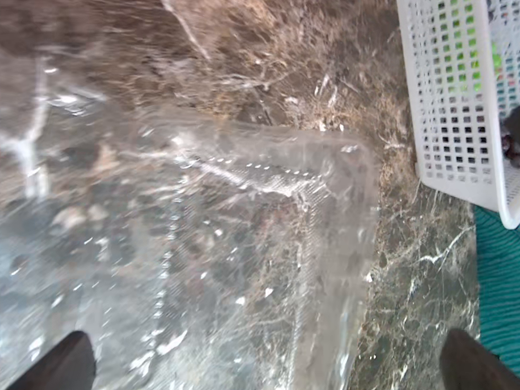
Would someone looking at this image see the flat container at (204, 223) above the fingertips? yes
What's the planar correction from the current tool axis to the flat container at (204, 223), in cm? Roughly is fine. 4 cm left; 7 cm down
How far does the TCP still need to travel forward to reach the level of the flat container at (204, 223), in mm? ~137 mm
